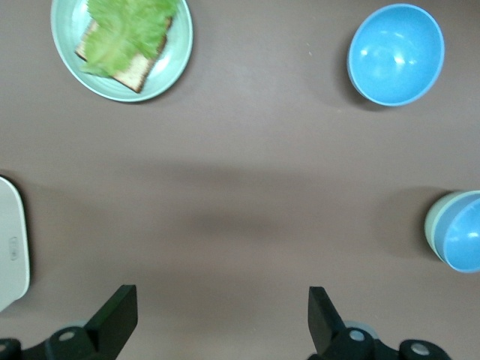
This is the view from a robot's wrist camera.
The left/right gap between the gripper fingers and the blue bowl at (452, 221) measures 330 millimeters right.
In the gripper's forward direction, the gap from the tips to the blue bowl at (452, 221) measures 274 millimeters.
